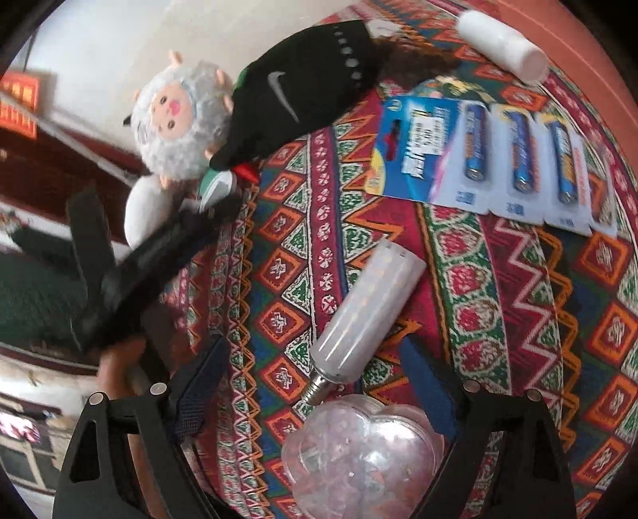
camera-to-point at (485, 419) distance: 6 centimeters
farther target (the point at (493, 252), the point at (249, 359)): The point at (249, 359)
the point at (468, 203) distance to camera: 15 centimeters
